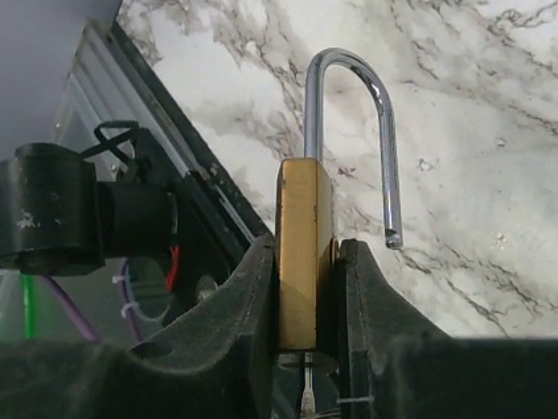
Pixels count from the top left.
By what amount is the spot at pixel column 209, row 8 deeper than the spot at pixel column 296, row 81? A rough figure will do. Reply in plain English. That's about 8 centimeters.
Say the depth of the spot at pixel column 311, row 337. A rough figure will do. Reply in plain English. 11 centimeters from the camera.
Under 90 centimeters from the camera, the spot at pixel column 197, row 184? yes
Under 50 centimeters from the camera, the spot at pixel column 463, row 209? yes
